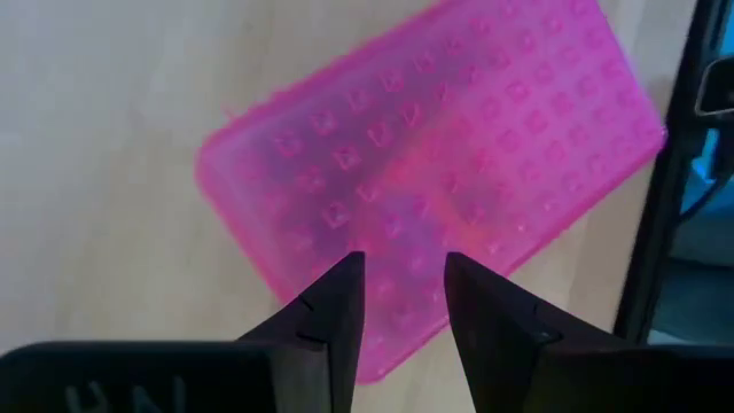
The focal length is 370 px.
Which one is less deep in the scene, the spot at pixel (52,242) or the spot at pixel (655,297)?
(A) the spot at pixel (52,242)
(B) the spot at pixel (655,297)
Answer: (A)
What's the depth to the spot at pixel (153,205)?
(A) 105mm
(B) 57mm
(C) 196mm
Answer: (C)
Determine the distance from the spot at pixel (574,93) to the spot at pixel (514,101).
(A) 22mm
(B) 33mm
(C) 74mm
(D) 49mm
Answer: (B)
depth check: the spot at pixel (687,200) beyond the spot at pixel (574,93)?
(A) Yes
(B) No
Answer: (A)
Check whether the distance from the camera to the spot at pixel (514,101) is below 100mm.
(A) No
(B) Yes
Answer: (A)
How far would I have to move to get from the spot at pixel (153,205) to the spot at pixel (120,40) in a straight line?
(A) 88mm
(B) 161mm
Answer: (A)
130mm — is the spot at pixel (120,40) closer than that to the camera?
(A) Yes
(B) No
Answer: (B)
